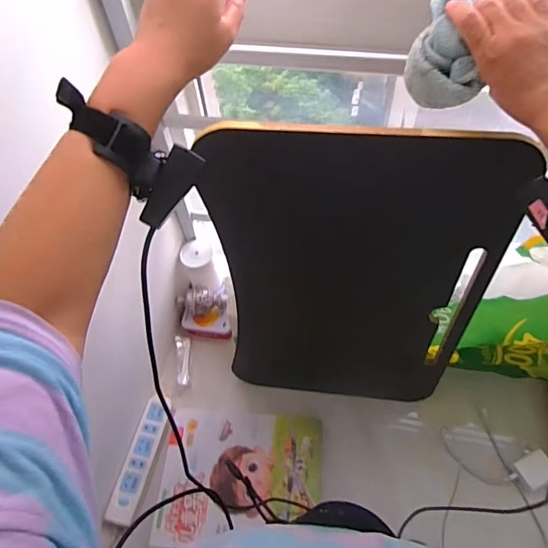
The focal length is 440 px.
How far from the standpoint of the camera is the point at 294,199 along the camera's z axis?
622mm

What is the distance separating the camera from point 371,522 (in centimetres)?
59.6

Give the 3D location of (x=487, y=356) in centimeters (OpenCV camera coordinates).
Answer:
(40.7, 15.8, 84.1)

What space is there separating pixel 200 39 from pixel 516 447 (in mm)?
862

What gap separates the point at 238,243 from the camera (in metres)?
0.62

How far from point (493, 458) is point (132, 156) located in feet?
2.75

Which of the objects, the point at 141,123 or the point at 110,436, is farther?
the point at 110,436

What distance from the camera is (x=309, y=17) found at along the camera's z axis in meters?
0.56

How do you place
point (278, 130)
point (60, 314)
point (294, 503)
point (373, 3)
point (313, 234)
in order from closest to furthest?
point (60, 314), point (278, 130), point (373, 3), point (313, 234), point (294, 503)

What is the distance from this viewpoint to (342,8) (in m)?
0.55

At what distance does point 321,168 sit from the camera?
60.5cm

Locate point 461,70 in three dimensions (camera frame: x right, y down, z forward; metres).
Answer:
(0.181, -0.196, 0.426)

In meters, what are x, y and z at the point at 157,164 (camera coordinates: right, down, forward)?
(-0.093, -0.087, 0.349)

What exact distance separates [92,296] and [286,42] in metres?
0.43

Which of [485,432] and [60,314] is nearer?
[60,314]

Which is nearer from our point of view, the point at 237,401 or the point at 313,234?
the point at 313,234

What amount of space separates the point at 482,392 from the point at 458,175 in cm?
50.8

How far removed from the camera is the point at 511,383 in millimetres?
879

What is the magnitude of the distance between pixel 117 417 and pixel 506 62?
2.692ft

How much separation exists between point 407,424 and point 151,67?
30.37 inches

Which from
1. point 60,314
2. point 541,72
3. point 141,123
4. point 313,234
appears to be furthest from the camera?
point 313,234

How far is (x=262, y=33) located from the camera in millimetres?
561

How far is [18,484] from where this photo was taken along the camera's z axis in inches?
8.71
